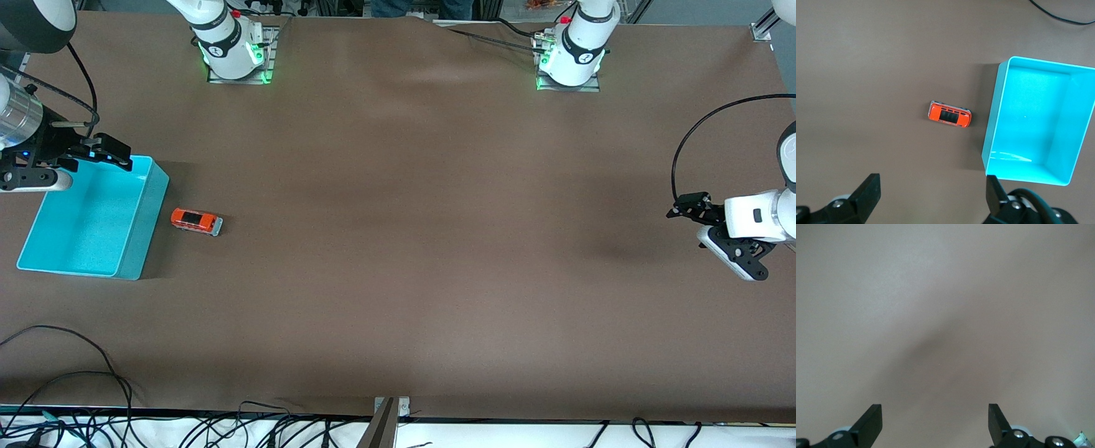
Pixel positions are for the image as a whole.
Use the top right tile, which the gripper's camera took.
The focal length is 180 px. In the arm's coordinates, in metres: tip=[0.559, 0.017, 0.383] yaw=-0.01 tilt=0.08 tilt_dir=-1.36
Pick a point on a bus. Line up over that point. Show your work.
Bus: pixel (949, 115)
Going straight down, the gripper lands at: (939, 111)
Offset right in the picture ~ 0.027 m
Offset up in the picture ~ -0.010 m
Picture right, in the arm's axes = (cos(yaw), sin(yaw)) = (cos(-0.01), sin(-0.01)) = (1.000, -0.010)
Picture up, in the arm's axes = (-sin(yaw), cos(yaw)) = (0.010, 1.000)
Move = offset right * picture right + offset up * picture up = 0.027 * (1.000, -0.010) + (-0.010) * (0.010, 1.000) = (0.027, -0.010) m
Target = tip + move = (0.559, 0.017) + (0.027, -0.010) = (0.586, 0.007) m
Distance to move = sqrt(0.027**2 + (-0.010)**2) = 0.029 m
Lined up before the move (within 0.02 m)? 0.029 >= 0.02, so no
